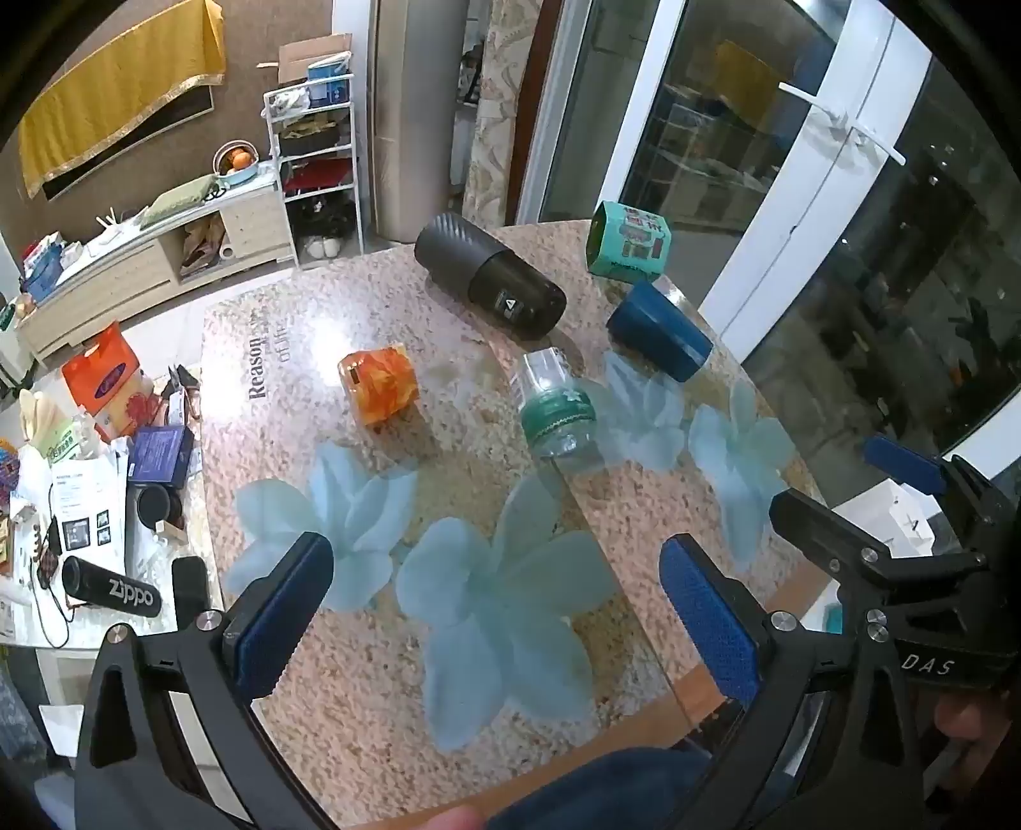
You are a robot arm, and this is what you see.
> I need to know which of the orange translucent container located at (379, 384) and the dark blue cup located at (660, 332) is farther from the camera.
It would be the dark blue cup.
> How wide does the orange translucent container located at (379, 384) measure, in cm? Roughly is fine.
Just about 6 centimeters.
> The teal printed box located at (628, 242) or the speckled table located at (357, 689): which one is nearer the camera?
Pretty sure it's the speckled table.
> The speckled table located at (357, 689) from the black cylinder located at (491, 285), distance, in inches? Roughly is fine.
It comes to 16 inches.
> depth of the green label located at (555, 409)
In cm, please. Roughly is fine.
The depth is 32 centimeters.
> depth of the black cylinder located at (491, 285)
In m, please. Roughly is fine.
0.39 meters or so.
